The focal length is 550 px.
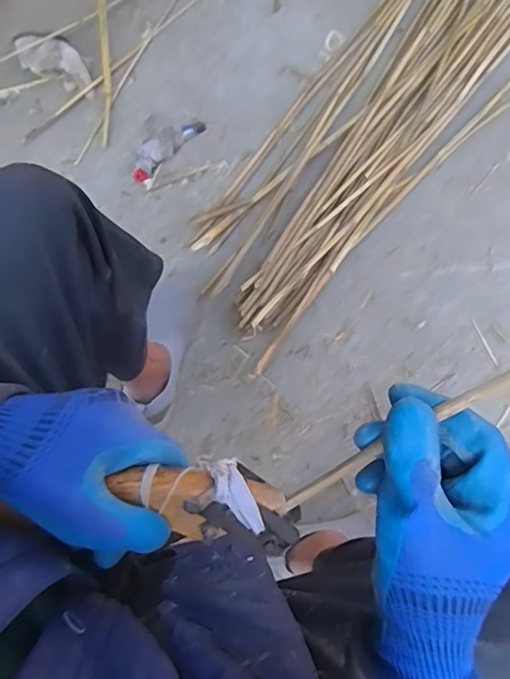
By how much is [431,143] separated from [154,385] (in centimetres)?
66.8

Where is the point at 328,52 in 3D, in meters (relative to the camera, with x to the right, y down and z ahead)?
(0.141, -0.550, 1.044)

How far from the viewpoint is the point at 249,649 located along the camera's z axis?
41.3cm

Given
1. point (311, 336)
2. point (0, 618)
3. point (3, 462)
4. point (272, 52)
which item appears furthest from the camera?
point (272, 52)

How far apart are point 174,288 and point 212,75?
16.93 inches

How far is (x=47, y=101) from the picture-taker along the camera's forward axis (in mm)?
986

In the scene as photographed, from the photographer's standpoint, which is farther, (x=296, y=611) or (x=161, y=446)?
(x=296, y=611)

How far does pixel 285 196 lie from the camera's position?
943mm

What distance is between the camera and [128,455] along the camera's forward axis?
29.8 cm

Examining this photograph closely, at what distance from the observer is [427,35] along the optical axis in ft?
3.365

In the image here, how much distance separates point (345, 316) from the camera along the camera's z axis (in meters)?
0.955

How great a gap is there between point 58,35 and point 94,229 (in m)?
0.688

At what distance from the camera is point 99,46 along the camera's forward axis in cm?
101.0

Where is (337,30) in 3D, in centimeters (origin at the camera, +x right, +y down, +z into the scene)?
(16.1, -59.9, 105.6)

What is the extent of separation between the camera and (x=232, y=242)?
0.959 meters

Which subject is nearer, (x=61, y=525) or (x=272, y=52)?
(x=61, y=525)

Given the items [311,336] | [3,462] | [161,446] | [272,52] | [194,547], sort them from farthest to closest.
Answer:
[272,52], [311,336], [194,547], [161,446], [3,462]

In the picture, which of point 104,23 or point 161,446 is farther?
point 104,23

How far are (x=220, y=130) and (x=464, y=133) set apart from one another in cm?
45.5

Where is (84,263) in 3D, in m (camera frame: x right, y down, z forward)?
(-0.154, -0.068, 0.492)

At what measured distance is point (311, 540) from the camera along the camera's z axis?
787 mm

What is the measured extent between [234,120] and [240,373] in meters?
0.469
